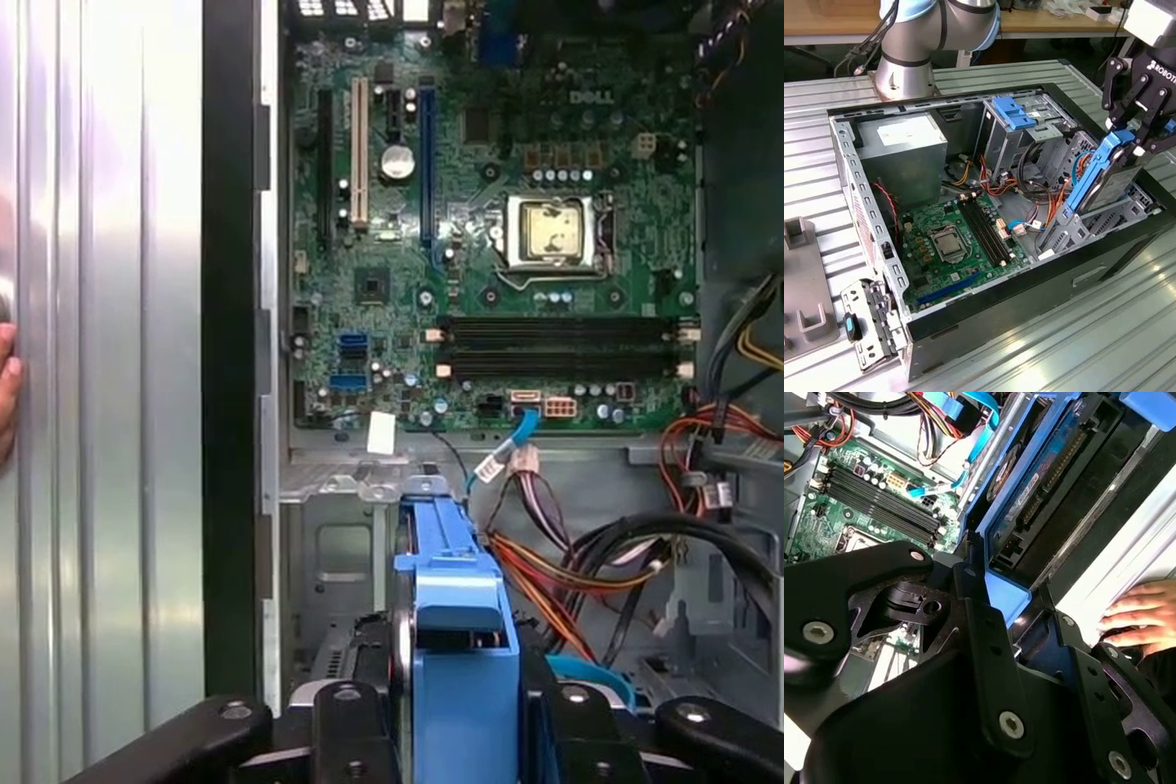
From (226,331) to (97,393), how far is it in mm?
220

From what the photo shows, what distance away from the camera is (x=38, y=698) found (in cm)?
41.1

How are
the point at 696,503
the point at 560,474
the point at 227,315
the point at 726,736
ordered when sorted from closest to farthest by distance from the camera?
the point at 726,736, the point at 227,315, the point at 696,503, the point at 560,474

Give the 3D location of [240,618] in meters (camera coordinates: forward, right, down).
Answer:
(0.235, -0.055, 0.082)

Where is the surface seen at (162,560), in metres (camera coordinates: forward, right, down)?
(0.412, -0.146, 0.108)

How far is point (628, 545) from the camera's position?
37.8 cm

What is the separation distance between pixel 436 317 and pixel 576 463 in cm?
12.5

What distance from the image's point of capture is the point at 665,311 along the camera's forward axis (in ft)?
1.269

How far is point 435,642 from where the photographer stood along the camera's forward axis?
0.415 feet

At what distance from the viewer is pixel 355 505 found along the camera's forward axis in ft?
1.332

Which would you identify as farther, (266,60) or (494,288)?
(494,288)

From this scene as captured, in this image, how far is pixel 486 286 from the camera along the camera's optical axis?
390mm

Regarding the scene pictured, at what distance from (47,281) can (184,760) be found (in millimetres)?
395

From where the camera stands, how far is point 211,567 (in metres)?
0.235

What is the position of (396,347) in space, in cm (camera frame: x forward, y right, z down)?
(39.1, 0.3, -2.7)

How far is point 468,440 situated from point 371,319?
0.095 meters

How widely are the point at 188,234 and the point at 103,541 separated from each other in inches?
7.98

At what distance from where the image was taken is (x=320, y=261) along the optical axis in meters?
0.393

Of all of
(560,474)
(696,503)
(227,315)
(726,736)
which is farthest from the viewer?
(560,474)

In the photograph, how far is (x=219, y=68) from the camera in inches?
9.33

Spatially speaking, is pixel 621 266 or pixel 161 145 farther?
pixel 161 145
